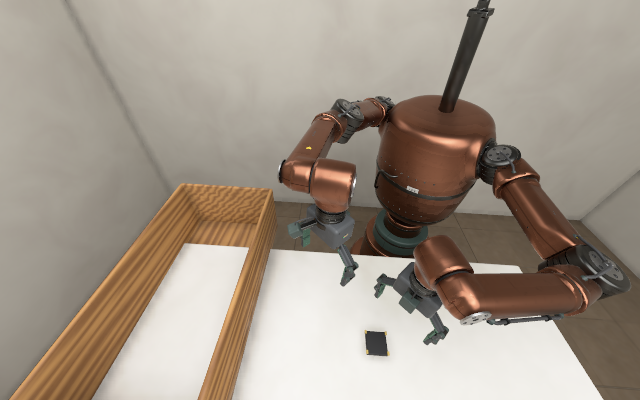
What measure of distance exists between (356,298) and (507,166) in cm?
62.3

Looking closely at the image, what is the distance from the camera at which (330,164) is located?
400 mm

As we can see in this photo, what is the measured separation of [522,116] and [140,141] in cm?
281.6

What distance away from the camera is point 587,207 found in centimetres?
205.8

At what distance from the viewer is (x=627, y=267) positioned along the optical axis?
1807 mm

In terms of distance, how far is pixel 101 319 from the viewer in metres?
0.589

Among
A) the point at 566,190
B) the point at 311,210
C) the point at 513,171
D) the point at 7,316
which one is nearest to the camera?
the point at 311,210

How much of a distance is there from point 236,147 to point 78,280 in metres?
1.312

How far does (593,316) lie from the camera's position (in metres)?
1.524

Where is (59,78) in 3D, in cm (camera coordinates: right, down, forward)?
(-143.6, -67.0, 127.3)

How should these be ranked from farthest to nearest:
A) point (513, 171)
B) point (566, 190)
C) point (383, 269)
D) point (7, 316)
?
point (566, 190) → point (7, 316) → point (383, 269) → point (513, 171)

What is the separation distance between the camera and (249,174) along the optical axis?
6.665ft

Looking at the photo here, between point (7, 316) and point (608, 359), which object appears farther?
point (608, 359)

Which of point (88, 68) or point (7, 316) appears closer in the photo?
point (7, 316)

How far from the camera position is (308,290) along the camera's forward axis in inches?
31.36

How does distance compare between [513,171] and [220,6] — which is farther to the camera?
[220,6]

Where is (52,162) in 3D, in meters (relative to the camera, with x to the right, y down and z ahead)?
(-1.466, -0.205, 1.265)

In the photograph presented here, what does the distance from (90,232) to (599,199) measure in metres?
3.933

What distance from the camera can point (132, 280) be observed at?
67.8 centimetres

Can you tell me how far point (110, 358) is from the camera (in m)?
0.622

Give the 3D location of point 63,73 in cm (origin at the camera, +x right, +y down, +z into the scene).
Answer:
(-143.4, -70.7, 129.0)

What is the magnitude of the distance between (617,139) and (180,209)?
2766mm

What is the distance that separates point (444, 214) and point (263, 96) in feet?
4.351
